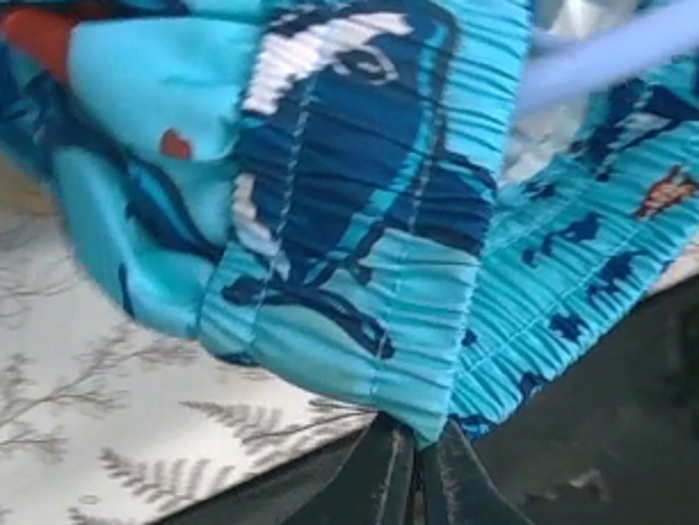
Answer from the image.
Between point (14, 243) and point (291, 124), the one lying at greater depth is point (14, 243).
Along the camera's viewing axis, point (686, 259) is 420 mm out.
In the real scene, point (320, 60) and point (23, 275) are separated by 166 mm, point to point.
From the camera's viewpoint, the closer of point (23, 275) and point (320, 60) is point (320, 60).
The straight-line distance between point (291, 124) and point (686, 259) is 339 mm.
